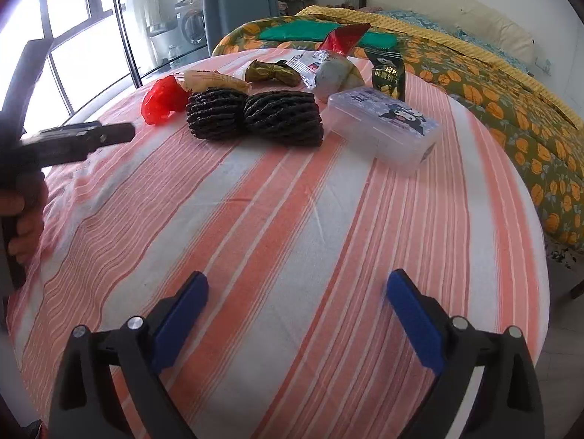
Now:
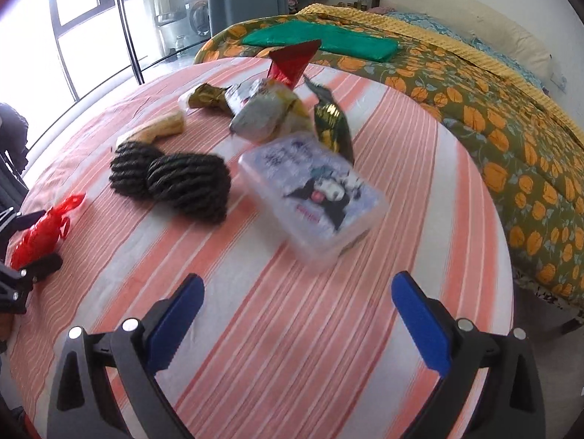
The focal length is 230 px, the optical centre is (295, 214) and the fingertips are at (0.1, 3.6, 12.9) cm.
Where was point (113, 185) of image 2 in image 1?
[193, 125]
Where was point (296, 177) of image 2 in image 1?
[380, 108]
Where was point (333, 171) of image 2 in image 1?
[401, 107]
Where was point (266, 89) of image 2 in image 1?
[332, 55]
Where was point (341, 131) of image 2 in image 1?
[400, 83]
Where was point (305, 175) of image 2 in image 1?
[385, 107]
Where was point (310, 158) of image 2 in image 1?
[382, 99]
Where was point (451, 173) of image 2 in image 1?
[467, 128]
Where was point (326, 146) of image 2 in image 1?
[388, 95]
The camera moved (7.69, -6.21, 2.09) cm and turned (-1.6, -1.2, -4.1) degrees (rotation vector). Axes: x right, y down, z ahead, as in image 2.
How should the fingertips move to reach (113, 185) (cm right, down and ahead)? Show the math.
Match in image 1: (193, 125)
Lens distortion: too large to triangulate
Depth by eye ~ 14.7 cm
Right of the camera ~ -15.3 cm
Down from the camera ~ -2.4 cm
Offset = (right, down, depth) - fingertips = (-15.3, -2.4, 14.7) - (0.1, 3.6, 12.9) = (-15.4, -6.0, 1.8) cm
Between the fingers? no
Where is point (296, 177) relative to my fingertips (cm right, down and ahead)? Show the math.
Match in image 1: (380, 108)
Lens distortion: too large to triangulate
Depth by eye ~ 13.6 cm
Right of the camera = (x - centre x) * depth / focal length = (296 - 295) * 13.6 / 230 = 0.1 cm
Down from the camera = (y - centre y) * depth / focal length = (177 - 214) * 13.6 / 230 = -2.2 cm
Offset = (right, down, depth) - fingertips = (0.1, -2.2, 13.6) - (0.1, 3.6, 12.9) = (0.0, -5.8, 0.7) cm
Between the fingers? no
